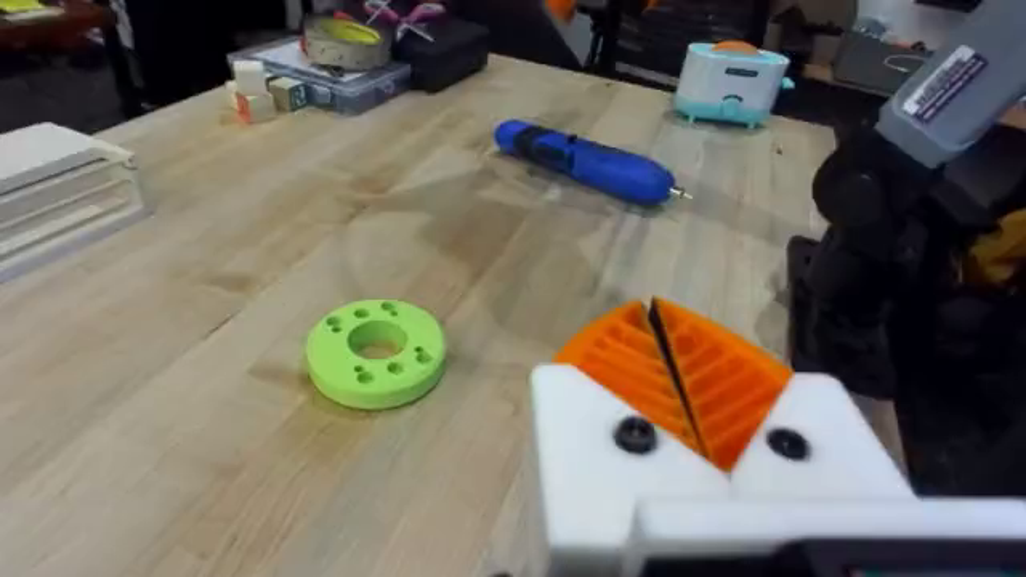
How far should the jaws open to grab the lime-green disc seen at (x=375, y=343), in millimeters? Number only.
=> 84
